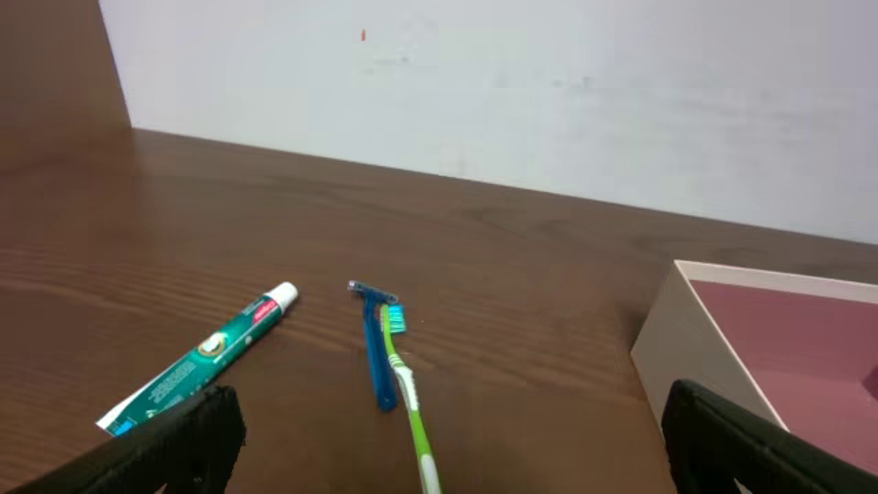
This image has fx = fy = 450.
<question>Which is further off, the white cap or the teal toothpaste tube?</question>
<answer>the white cap</answer>
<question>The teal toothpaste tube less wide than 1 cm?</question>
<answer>no</answer>
